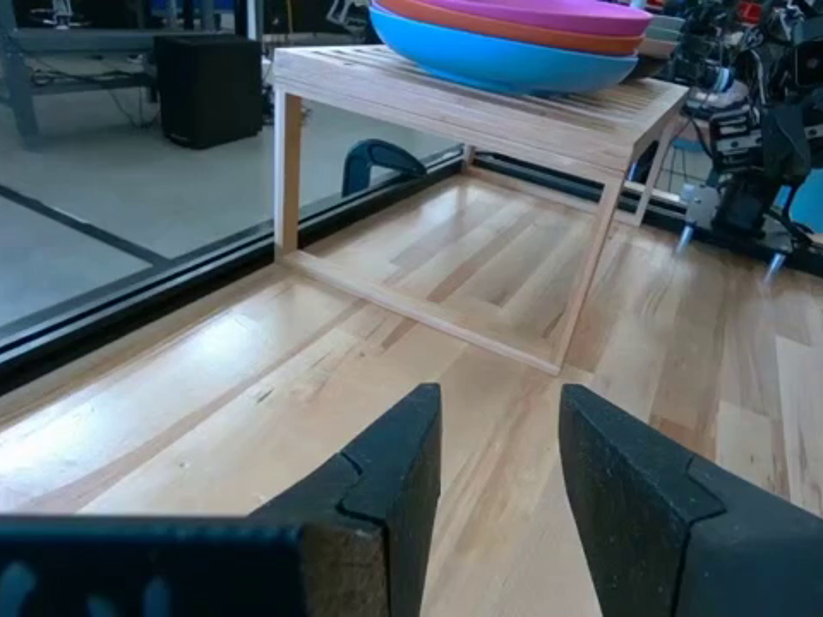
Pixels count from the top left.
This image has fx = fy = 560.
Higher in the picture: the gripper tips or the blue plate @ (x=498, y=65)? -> the blue plate @ (x=498, y=65)
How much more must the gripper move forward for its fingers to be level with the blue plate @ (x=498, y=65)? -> 27.1 cm
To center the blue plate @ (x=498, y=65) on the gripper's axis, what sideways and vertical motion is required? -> right by 1.3 cm, then up by 8.2 cm
